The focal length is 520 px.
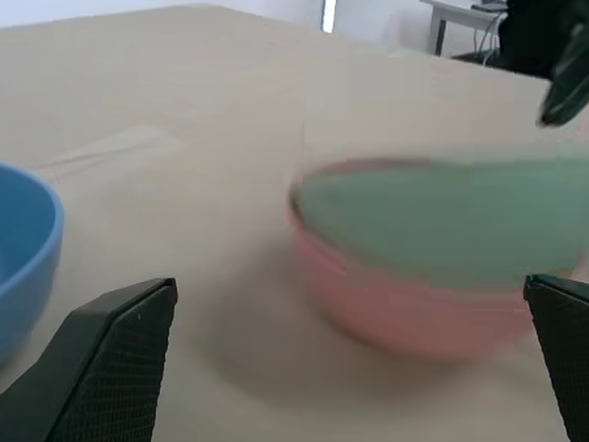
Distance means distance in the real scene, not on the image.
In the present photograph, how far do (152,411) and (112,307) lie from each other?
21 millimetres

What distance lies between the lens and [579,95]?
0.759 feet

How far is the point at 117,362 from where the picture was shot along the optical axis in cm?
7.2

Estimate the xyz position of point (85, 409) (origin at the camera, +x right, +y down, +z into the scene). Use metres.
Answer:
(-0.026, 0.023, 0.063)

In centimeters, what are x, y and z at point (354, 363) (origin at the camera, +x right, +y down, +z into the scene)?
(2.7, 6.4, 22.7)

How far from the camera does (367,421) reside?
202mm

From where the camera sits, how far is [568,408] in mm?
84

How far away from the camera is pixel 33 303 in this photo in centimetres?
19.5

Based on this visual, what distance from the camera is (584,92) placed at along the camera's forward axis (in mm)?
231

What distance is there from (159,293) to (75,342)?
25 mm

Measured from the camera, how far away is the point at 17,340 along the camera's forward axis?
19.5cm

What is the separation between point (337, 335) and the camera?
0.794 feet
